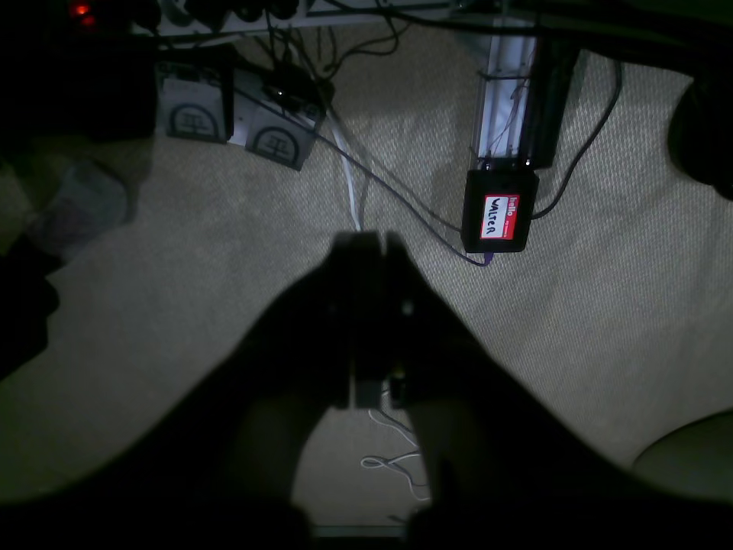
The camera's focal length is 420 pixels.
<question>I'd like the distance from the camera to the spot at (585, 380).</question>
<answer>860 mm</answer>
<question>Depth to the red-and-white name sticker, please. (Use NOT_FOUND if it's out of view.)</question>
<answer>628 mm</answer>
